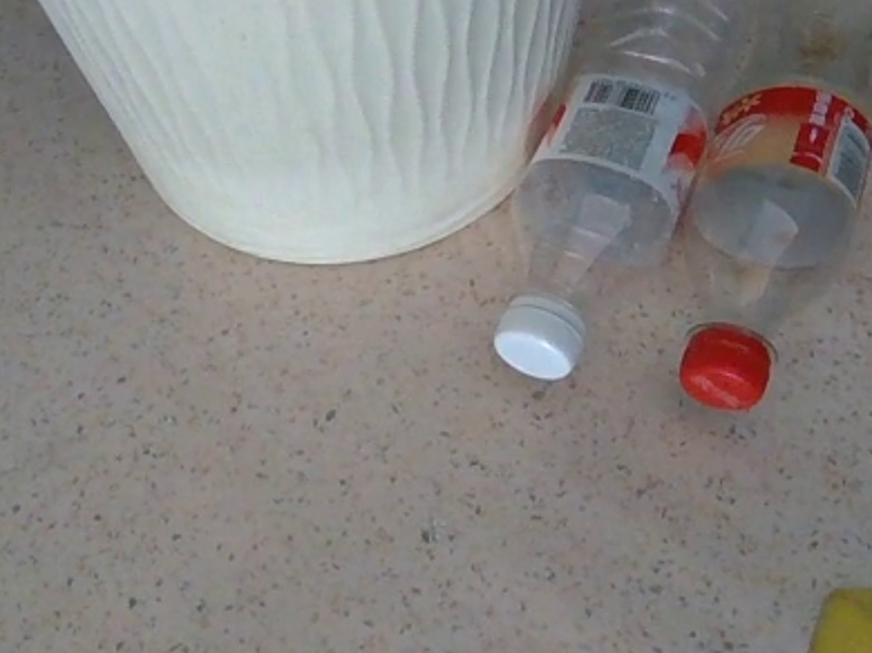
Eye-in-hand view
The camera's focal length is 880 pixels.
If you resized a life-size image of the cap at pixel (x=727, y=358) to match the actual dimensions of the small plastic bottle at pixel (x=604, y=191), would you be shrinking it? No
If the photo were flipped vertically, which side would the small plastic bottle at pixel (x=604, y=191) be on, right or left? Right
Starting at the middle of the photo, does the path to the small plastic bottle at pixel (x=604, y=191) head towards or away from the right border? Towards
